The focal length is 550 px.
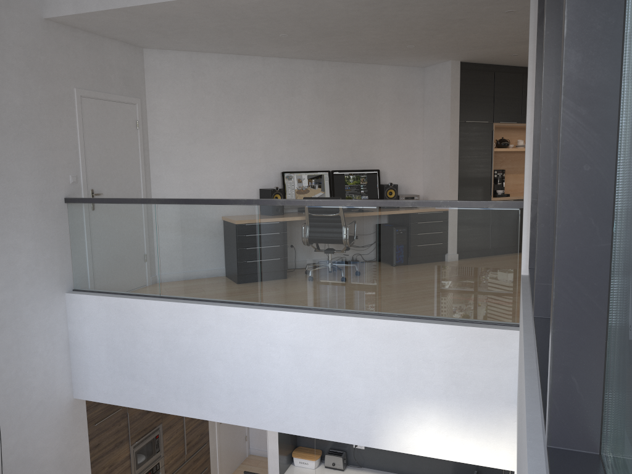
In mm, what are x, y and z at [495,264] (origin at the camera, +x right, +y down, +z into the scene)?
(1287, 196, 3914)

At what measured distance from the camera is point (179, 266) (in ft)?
15.9

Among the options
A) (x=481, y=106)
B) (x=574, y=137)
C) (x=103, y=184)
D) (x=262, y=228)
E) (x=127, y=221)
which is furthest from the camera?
(x=481, y=106)

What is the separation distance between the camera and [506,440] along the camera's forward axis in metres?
3.95

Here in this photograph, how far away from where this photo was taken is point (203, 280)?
4.78 meters

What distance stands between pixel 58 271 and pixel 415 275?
3.31 m

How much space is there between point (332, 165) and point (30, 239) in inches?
152

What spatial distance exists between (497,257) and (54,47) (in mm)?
4277

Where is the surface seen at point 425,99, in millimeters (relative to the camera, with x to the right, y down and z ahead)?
(1559, -1954, 7789)

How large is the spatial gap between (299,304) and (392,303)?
777 millimetres

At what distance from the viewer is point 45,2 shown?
4837mm

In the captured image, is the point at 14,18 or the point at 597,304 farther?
the point at 14,18

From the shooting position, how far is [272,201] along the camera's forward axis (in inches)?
174

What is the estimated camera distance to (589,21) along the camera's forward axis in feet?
4.06

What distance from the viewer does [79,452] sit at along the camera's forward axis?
214 inches

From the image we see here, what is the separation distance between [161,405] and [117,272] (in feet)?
4.21

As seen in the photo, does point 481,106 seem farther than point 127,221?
Yes

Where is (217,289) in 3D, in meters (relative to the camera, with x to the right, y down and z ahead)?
(-0.85, 0.45, 4.74)

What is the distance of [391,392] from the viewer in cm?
421

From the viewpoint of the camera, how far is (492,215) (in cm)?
388

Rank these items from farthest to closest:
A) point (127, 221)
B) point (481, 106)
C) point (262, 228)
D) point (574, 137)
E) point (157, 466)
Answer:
point (481, 106)
point (157, 466)
point (127, 221)
point (262, 228)
point (574, 137)

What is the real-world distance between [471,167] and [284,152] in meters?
2.63

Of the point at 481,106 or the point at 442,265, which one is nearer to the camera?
the point at 442,265
